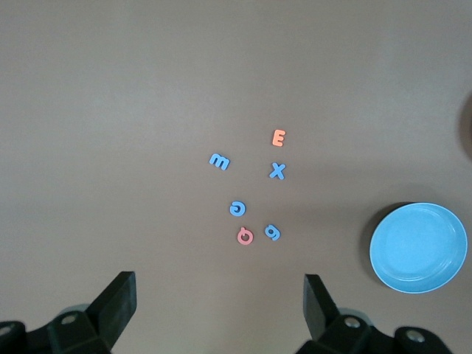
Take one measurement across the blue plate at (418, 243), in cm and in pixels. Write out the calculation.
Actual size ≈ 19.7 cm
Edges: (418, 203), (418, 293)
Apparent size = 293 - 203 = 90 px
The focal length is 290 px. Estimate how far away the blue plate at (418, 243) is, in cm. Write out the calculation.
Distance from the camera = focal length · actual size / apparent size = 290 · 19.7 / 90 = 63.5 cm
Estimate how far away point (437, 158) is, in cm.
58.2
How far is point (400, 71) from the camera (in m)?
0.560
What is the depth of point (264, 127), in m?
0.585
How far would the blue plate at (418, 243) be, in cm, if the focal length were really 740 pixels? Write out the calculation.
Distance from the camera = focal length · actual size / apparent size = 740 · 19.7 / 90 = 162.0 cm
